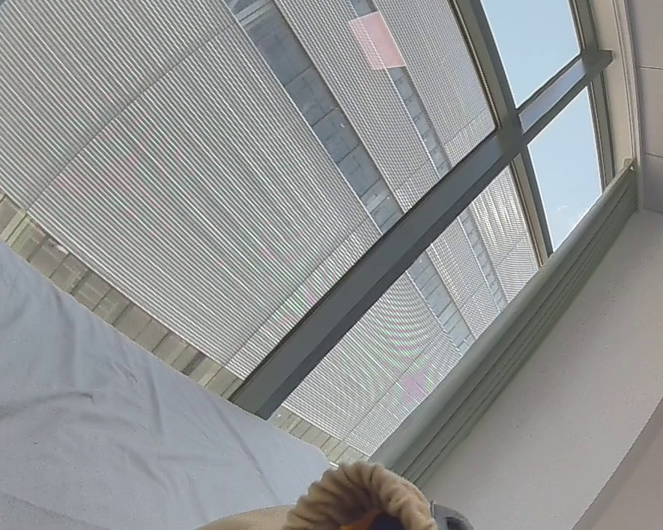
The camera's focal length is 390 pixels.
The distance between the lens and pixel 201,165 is 115cm.
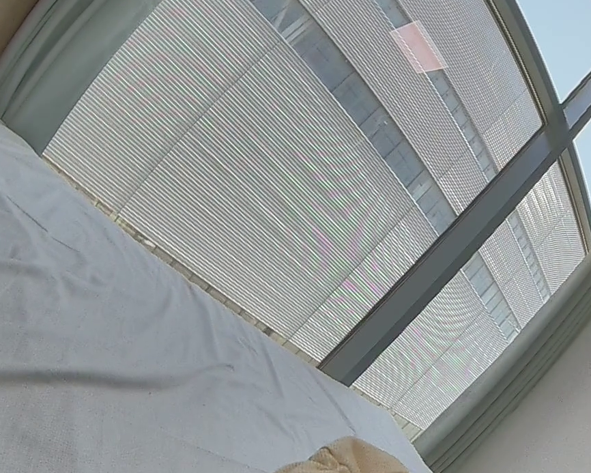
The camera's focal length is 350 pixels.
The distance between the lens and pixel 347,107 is 125cm.
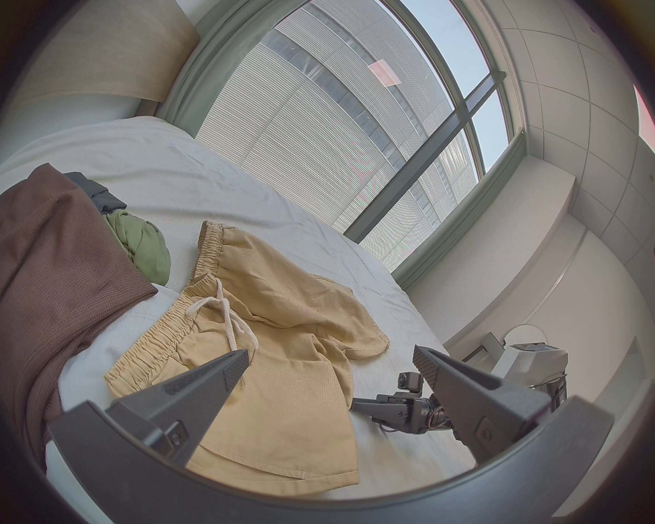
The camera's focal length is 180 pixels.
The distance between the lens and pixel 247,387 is 16cm.
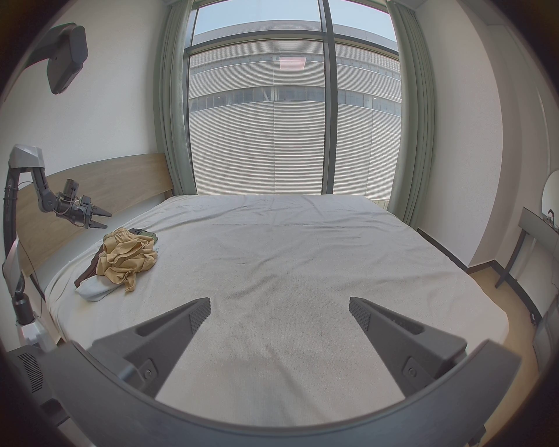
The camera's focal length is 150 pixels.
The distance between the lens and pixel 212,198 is 129cm.
